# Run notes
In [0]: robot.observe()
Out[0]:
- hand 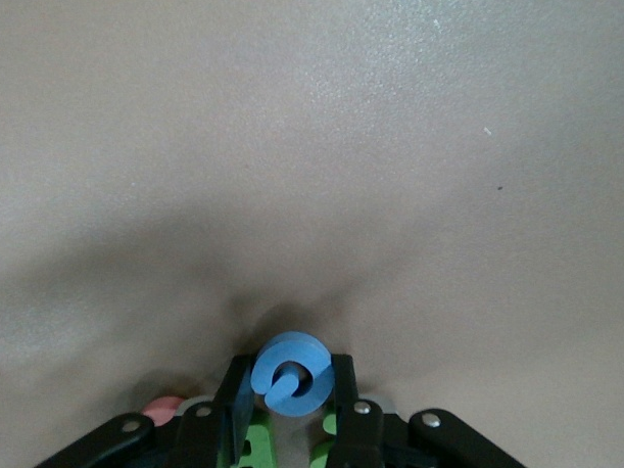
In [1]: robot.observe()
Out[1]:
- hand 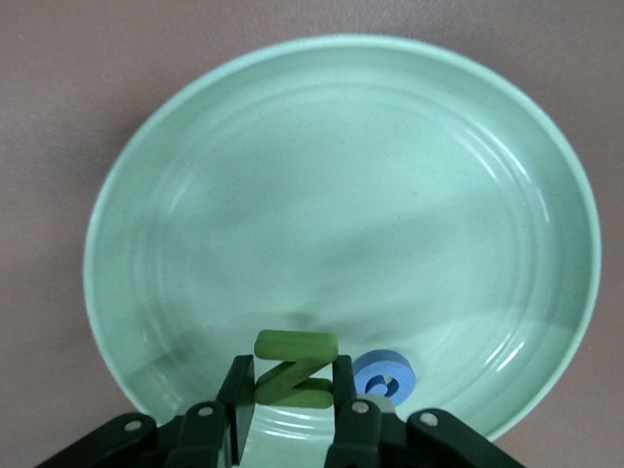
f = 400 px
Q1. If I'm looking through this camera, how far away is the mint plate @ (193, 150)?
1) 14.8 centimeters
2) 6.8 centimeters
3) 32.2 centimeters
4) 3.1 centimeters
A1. 1) 14.8 centimeters

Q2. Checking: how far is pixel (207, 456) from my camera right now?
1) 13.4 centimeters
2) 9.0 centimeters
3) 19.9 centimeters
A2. 2) 9.0 centimeters

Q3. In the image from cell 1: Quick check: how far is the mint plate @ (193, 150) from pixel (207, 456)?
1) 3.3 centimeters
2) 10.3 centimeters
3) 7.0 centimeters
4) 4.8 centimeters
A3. 2) 10.3 centimeters

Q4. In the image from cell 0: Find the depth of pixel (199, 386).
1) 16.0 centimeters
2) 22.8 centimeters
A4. 1) 16.0 centimeters

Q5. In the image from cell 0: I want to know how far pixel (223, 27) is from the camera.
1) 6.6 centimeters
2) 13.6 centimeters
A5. 2) 13.6 centimeters

